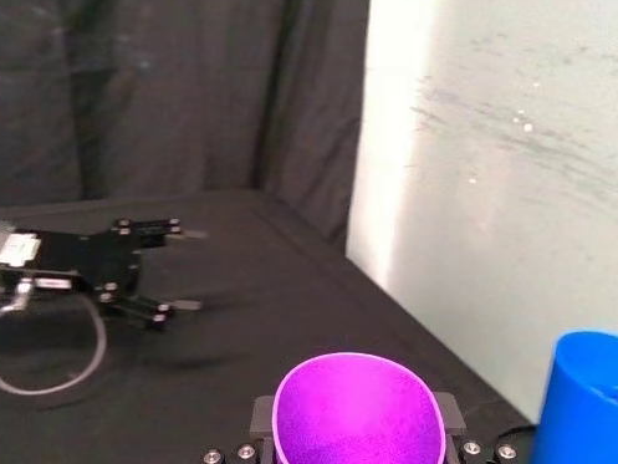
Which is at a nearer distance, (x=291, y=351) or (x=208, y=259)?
(x=291, y=351)

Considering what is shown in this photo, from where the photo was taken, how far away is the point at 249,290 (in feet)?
1.917

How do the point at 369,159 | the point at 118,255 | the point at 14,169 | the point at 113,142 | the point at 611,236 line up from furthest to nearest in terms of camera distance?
1. the point at 369,159
2. the point at 113,142
3. the point at 14,169
4. the point at 611,236
5. the point at 118,255

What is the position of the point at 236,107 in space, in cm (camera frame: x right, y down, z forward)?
(-12.1, -20.8, 83.4)

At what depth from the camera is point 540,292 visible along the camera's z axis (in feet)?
2.384

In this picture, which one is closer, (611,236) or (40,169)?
(611,236)

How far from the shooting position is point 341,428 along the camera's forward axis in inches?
6.73

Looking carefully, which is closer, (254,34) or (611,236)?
(611,236)

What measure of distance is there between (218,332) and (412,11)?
0.734 metres

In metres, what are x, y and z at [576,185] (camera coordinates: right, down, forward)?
(0.363, -0.063, 0.659)

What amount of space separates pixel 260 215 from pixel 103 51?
32.9 cm

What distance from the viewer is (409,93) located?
3.195 ft

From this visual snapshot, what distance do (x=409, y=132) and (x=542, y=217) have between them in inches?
14.01

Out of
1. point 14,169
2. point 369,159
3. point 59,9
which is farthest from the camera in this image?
point 369,159

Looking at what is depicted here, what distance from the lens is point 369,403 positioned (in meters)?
0.168

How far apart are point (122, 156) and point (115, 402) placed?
49.0 centimetres

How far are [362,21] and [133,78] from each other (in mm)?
391

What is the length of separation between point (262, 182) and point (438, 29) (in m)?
0.417

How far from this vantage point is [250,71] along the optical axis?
2.685 ft

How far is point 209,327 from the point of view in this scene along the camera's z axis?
51.2cm

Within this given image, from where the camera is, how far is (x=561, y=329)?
698 millimetres

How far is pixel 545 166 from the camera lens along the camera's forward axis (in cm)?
70.2

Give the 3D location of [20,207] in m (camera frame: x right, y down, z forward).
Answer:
(-0.434, -0.037, 0.743)
